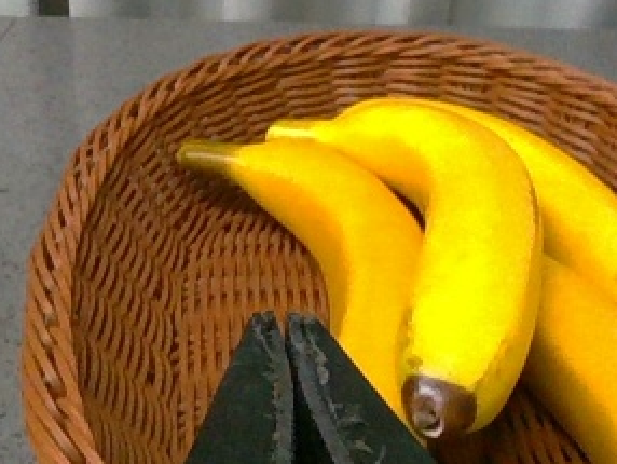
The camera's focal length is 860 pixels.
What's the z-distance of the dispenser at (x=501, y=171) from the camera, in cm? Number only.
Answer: not in view
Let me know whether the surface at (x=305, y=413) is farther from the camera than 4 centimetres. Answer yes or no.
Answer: yes
